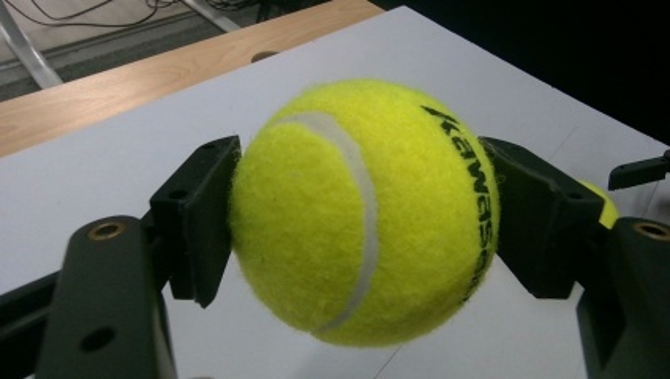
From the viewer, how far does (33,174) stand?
0.846ft

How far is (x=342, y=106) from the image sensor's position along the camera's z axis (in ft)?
0.257

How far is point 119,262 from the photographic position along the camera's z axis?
0.063 metres

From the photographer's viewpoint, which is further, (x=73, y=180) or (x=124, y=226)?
(x=73, y=180)

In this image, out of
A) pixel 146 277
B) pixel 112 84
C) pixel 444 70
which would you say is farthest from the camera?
pixel 444 70

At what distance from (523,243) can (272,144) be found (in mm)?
68

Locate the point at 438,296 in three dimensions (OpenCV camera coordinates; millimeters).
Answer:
(23, 24, 76)

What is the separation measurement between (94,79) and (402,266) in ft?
1.383

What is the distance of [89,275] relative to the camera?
60 mm

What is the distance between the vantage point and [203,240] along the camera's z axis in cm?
7.9

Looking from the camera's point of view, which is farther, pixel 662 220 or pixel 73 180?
pixel 662 220

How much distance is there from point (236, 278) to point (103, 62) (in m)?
1.633

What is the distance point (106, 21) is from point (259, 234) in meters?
2.065

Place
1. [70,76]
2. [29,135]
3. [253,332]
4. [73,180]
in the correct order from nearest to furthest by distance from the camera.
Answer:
[253,332] → [73,180] → [29,135] → [70,76]

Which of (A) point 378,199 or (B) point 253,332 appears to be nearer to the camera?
(A) point 378,199

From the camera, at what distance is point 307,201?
74 mm

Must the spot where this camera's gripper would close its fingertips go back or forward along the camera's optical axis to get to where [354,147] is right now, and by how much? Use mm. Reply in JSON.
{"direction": "back", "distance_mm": 35}

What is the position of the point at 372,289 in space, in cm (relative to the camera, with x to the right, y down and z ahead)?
(0.8, 2.2, 7.5)

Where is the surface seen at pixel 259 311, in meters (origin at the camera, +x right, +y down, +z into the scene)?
(-0.048, 0.078, 0.218)

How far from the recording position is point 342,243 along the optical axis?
7.3 centimetres

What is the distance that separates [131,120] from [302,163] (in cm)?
29.6

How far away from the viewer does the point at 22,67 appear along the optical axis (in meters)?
1.324

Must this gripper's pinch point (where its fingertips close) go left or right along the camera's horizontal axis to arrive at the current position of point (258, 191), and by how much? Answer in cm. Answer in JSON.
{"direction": "left", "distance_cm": 2.3}

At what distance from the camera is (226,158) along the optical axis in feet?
0.311

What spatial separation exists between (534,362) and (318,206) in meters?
0.228

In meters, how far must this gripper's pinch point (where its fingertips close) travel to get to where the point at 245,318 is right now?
0.149

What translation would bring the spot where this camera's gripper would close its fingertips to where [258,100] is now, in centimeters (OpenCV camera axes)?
(-8.2, -8.6, 23.9)
